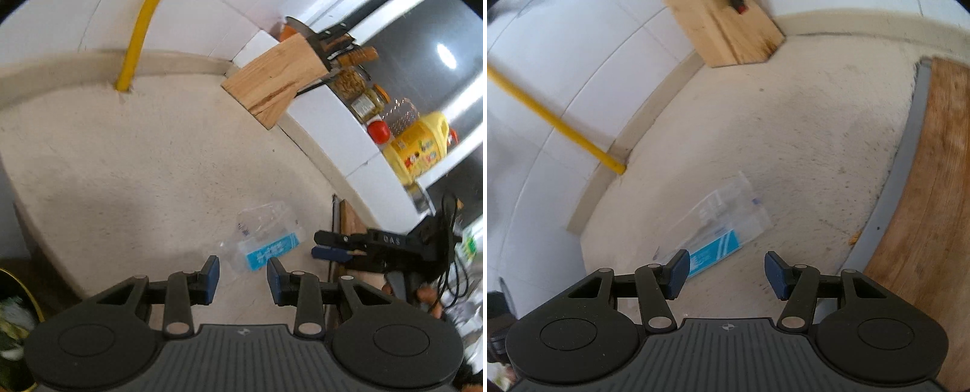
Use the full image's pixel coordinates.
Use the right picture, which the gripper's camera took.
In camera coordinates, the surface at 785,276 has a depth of 3.8 inches.
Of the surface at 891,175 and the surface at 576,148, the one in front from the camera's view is the surface at 891,175.
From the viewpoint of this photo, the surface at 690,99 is 16.4 inches away.
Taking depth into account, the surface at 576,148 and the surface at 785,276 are 18.1 inches apart.
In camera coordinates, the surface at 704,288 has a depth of 8.4 inches.
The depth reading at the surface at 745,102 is 12.1 inches.
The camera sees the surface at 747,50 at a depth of 12.2 inches.
